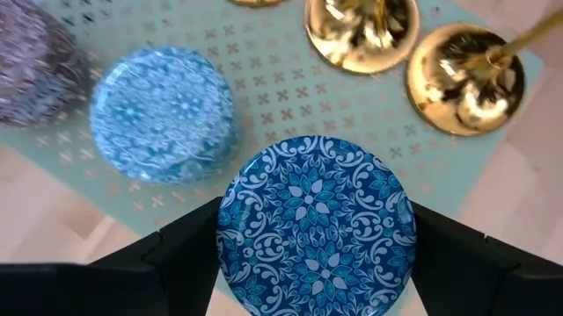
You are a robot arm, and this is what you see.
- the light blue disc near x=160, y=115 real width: 61 millimeters.
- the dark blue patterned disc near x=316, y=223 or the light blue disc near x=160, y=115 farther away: The light blue disc.
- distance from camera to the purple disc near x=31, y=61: 124 millimeters.
